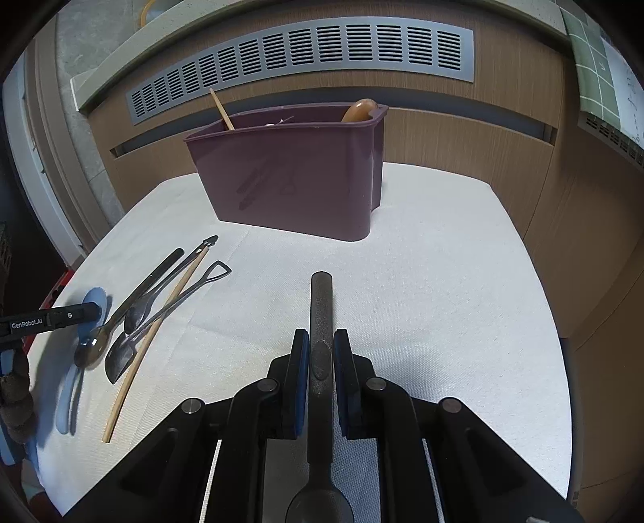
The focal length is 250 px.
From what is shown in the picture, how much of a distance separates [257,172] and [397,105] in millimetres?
217

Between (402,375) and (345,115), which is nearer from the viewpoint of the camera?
(402,375)

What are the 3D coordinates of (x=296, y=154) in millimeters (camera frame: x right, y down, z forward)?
(-18, -87, 168)

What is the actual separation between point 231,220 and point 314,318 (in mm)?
170

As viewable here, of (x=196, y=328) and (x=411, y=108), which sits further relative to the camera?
(x=411, y=108)

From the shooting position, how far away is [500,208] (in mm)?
236

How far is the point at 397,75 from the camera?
225 millimetres

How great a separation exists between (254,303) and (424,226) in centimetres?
16.7

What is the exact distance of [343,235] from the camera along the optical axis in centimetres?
21.2

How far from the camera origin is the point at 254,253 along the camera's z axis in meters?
0.218

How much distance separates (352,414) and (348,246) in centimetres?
15.8

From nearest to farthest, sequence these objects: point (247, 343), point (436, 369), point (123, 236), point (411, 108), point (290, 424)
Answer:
point (290, 424) < point (436, 369) < point (247, 343) < point (411, 108) < point (123, 236)

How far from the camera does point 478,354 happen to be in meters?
0.129

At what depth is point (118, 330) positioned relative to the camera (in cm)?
16.8

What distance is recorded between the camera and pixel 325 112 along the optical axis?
7.92 inches

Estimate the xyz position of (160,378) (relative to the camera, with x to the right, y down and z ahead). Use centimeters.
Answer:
(-11.3, 7.5, 13.7)

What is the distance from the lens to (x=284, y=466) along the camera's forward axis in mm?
99
